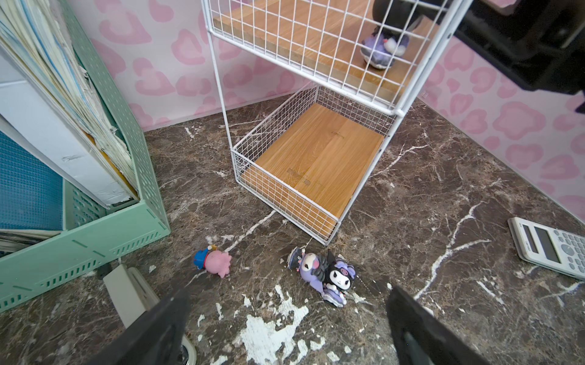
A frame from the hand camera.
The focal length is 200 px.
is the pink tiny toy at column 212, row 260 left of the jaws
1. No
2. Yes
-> 2
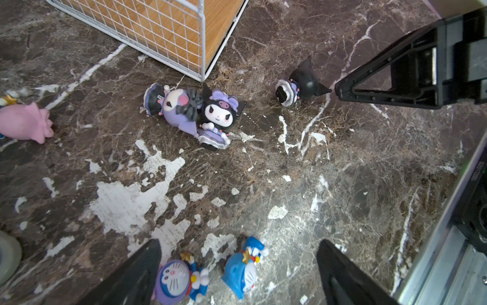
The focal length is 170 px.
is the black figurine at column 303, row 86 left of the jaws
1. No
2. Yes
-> 1
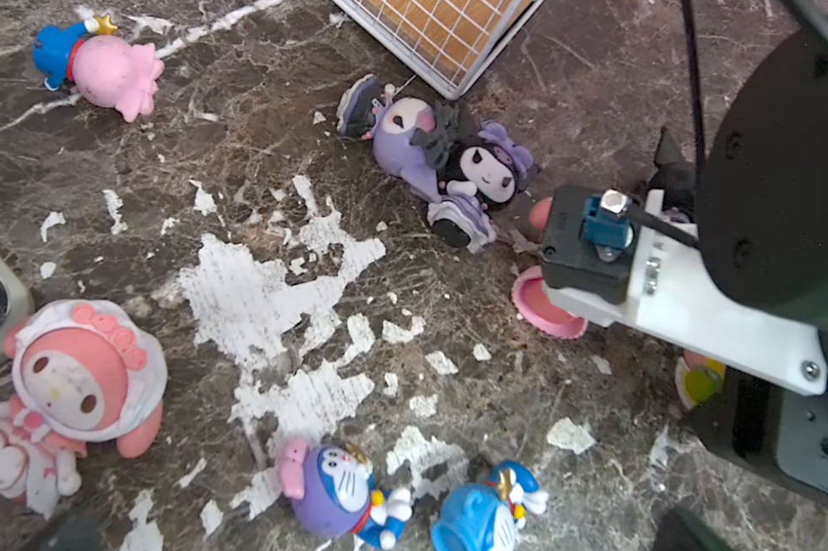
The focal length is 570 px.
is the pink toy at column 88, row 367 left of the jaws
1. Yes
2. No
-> 1
